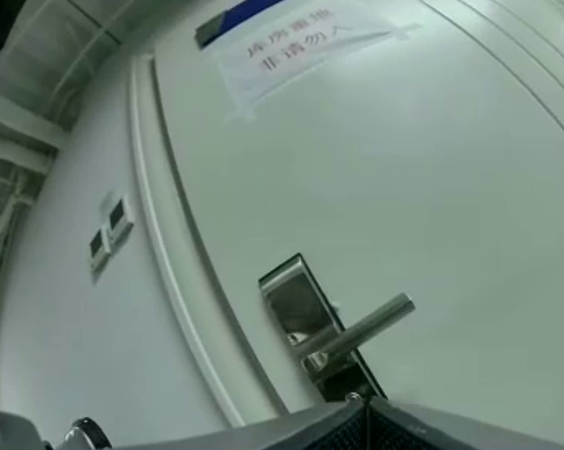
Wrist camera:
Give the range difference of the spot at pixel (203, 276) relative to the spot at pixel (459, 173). It's 14.4 centimeters farther away.
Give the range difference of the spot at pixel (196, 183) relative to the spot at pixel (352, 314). It's 17.2 centimeters farther away.
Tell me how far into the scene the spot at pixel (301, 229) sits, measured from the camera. About 33.4 centimeters from the camera.
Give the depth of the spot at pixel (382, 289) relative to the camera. Roughly 26.6 centimeters.
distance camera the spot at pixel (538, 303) Close to 17.4 centimeters.
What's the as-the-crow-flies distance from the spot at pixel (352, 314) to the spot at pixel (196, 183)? About 33.4 centimeters apart.
